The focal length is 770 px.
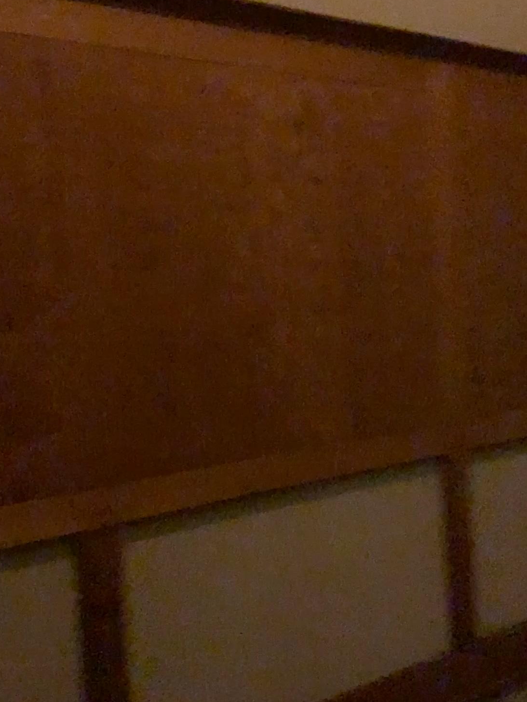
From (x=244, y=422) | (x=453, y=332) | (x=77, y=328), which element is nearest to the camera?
(x=77, y=328)

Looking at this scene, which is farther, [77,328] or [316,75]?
[316,75]

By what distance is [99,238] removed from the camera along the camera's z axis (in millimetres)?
1947

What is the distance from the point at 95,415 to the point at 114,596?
0.48 meters

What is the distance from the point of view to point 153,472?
6.74 ft

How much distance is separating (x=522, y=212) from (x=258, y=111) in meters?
1.24

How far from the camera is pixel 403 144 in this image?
2.56 meters

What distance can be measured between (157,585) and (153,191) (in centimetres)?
106

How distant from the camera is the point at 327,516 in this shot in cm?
243

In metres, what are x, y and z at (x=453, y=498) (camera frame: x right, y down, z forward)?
(0.68, 0.52, 2.76)

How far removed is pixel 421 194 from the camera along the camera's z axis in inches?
103

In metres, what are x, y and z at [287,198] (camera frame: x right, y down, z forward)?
(0.07, -0.46, 2.29)

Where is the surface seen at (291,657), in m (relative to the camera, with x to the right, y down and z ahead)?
(0.08, 0.92, 2.35)

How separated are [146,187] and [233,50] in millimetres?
502

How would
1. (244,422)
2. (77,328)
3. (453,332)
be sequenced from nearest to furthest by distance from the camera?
(77,328) → (244,422) → (453,332)

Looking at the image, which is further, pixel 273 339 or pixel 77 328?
pixel 273 339

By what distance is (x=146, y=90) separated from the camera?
6.60ft

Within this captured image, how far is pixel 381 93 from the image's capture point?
2500 millimetres

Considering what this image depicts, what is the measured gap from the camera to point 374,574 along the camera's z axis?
2550mm

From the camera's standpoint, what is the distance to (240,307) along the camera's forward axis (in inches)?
86.6

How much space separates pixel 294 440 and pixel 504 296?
1.08m

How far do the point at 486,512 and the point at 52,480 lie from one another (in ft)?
5.55

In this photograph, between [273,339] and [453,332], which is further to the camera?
[453,332]
